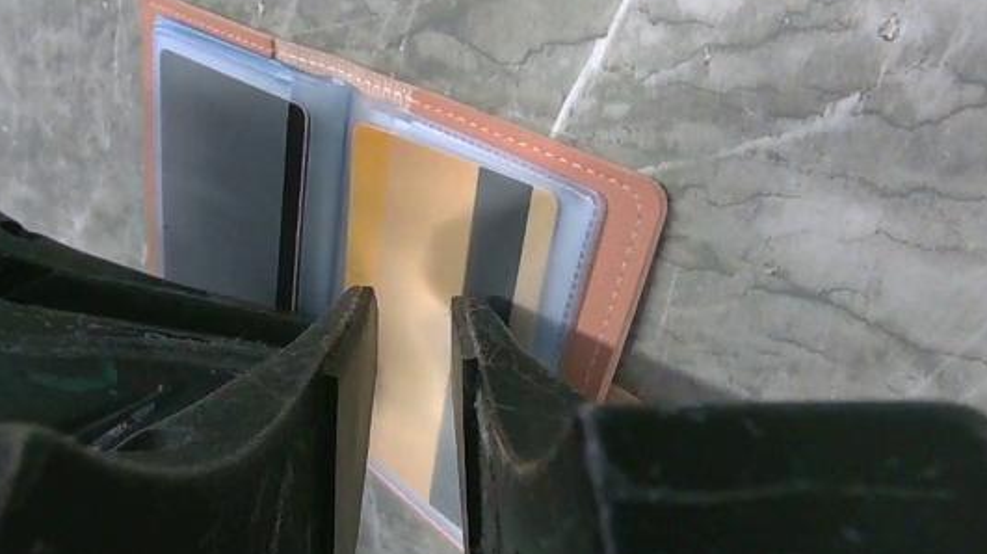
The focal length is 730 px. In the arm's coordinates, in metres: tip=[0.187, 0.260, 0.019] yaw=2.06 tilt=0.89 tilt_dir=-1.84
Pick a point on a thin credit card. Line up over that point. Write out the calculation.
Thin credit card: pixel (443, 229)
Where the gripper would land: (456, 285)
Error right in the image: about -0.004 m
Error up in the image: about 0.011 m
Image right, in the arm's axes = (cos(yaw), sin(yaw)) = (cos(2.06), sin(2.06)) = (-0.470, 0.883)
Image up, in the arm's axes = (-sin(yaw), cos(yaw)) = (-0.883, -0.470)
Move = error right * image right + error up * image up = -0.004 * (-0.470, 0.883) + 0.011 * (-0.883, -0.470) = (-0.008, -0.009) m
New position = tip + move = (0.187, 0.260) + (-0.008, -0.009) = (0.179, 0.251) m
Distance to move = sqrt((-0.008)^2 + (-0.009)^2) = 0.012 m
Already lined up (within 0.02 m)? 0.012 < 0.02, so yes
